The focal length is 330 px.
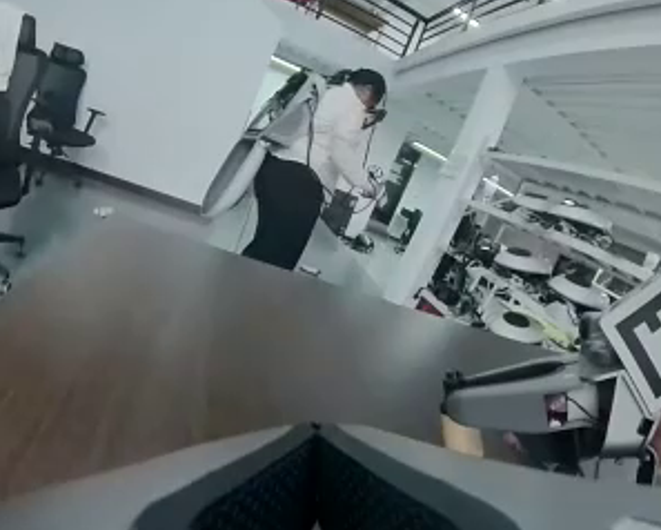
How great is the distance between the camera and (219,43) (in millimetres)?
2656

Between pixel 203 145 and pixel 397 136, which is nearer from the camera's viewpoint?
pixel 203 145

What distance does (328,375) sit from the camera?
309 millimetres

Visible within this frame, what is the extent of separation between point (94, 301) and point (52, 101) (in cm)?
324.5

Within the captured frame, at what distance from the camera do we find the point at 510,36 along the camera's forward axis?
2326mm

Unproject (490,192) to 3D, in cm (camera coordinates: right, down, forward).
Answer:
(137.9, -61.6, 272.1)

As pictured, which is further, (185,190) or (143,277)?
(185,190)

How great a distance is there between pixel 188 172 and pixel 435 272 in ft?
8.245

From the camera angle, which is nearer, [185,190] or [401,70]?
[185,190]

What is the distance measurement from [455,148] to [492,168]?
1.207 ft

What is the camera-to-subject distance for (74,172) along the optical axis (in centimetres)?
265.0

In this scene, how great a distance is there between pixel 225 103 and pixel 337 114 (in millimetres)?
2006

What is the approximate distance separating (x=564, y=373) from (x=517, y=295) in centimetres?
193.5

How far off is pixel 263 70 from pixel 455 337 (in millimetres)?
3182

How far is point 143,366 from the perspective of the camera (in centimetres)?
21.3

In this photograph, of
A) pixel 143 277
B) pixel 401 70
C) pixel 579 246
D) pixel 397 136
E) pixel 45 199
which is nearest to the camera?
pixel 143 277

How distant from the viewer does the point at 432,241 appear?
9.113 feet

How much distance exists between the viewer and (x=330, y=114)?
4.617ft

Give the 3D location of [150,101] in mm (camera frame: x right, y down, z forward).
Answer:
(-1645, -1511, 2662)

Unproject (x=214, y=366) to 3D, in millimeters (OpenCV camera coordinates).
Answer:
(-90, 80, 250)

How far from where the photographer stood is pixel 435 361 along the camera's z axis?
0.439 m

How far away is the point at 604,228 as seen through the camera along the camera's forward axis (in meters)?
1.695

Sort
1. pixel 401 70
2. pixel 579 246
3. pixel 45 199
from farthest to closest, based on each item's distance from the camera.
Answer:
1. pixel 401 70
2. pixel 45 199
3. pixel 579 246
